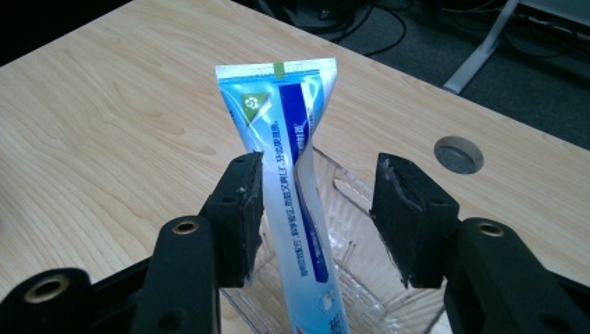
point (436, 180) distance from lens:
11.7 inches.
farther target (point (352, 298), point (401, 202)):
Point (352, 298).
shallower of point (370, 118) and point (464, 80):
Point (370, 118).
